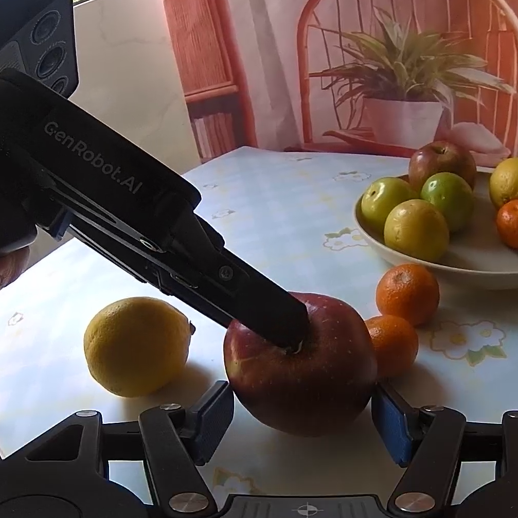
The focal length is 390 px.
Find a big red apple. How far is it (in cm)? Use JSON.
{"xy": [313, 391], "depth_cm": 12.3}
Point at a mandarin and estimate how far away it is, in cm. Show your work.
Location: (407, 291)
Edges: (379, 281), (439, 303)
Size in pixels = sqrt((439 - 379)^2 + (303 - 281)^2) = 64 px
True size: about 3.7 cm
Distance = focal length * true size / size in pixels = 390 * 3.7 / 64 = 22.5 cm
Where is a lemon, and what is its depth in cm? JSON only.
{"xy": [136, 343], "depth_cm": 18.2}
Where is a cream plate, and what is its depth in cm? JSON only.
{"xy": [476, 259], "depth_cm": 25.9}
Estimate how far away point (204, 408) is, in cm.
10.7
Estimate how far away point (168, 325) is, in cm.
19.5
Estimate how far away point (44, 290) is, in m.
0.344
